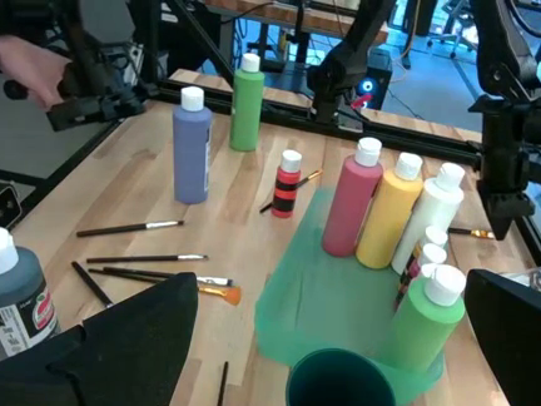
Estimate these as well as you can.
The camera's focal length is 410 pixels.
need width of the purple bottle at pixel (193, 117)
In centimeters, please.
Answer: roughly 4.7 cm
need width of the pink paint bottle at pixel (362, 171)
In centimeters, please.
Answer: roughly 4.3 cm
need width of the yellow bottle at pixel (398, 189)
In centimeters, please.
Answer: roughly 4.5 cm
